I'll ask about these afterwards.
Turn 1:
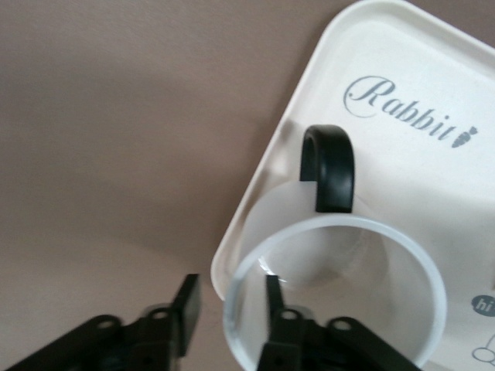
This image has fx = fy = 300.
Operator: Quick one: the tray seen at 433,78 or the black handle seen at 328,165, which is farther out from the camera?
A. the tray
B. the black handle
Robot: A. the tray
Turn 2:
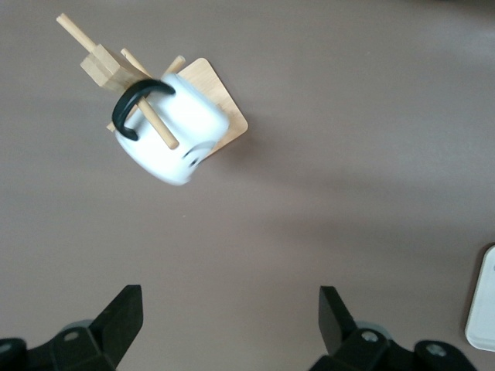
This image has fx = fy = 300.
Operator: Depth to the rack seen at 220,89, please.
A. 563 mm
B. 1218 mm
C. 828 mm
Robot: A. 563 mm
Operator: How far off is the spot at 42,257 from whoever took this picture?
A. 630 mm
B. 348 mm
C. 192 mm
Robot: A. 630 mm
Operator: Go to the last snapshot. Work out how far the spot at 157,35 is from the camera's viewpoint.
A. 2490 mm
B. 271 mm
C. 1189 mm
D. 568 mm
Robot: D. 568 mm
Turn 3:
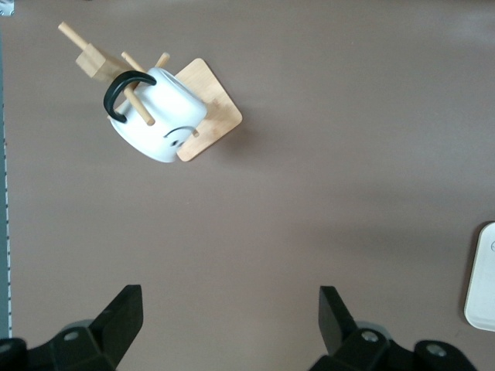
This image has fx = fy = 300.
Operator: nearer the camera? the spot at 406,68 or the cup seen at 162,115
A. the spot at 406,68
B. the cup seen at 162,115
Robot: B. the cup seen at 162,115
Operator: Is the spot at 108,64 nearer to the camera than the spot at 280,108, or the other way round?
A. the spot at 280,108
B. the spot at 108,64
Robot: B. the spot at 108,64
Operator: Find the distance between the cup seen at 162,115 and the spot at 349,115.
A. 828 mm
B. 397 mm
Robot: B. 397 mm
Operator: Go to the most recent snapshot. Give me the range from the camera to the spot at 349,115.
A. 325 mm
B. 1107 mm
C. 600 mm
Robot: C. 600 mm
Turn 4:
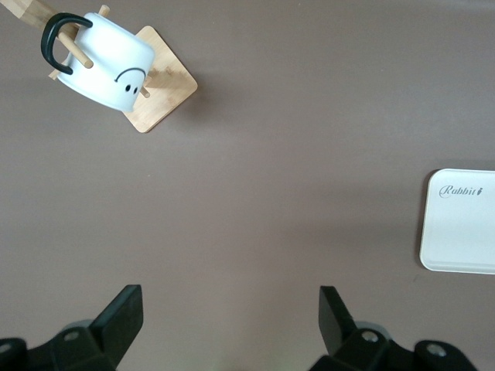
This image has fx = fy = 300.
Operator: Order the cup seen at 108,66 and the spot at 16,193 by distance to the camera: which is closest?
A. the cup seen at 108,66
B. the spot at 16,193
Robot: A. the cup seen at 108,66
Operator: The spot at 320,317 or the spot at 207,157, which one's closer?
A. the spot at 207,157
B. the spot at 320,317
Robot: B. the spot at 320,317
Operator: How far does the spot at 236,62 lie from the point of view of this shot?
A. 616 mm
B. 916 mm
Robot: A. 616 mm
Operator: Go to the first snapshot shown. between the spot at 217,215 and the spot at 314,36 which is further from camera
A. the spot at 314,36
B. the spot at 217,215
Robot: B. the spot at 217,215
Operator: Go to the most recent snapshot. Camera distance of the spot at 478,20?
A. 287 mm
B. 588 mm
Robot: B. 588 mm
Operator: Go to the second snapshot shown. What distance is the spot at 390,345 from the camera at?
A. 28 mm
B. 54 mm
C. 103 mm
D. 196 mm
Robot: C. 103 mm
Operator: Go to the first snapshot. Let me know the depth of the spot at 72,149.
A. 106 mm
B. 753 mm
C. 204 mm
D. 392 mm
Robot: C. 204 mm
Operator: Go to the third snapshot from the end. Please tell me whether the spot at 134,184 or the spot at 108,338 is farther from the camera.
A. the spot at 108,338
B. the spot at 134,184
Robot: B. the spot at 134,184
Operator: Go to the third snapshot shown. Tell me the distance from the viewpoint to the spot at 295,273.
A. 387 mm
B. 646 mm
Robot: B. 646 mm
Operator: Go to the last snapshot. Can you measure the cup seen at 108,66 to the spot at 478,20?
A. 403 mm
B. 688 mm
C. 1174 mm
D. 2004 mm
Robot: B. 688 mm
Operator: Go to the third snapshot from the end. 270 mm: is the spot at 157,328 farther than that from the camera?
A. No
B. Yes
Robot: B. Yes
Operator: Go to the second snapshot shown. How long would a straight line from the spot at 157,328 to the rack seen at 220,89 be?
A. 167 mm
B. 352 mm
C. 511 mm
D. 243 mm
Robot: C. 511 mm
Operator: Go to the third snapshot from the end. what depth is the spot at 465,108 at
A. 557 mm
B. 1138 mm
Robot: A. 557 mm
